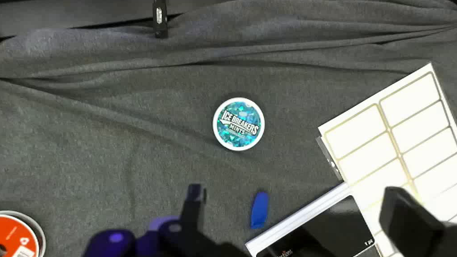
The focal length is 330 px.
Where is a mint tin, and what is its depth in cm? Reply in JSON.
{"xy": [238, 124], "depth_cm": 47.7}
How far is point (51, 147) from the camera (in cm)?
45.4
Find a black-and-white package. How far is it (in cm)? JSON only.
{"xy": [321, 232], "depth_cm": 52.6}
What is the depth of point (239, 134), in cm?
48.0
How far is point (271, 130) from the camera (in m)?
0.50
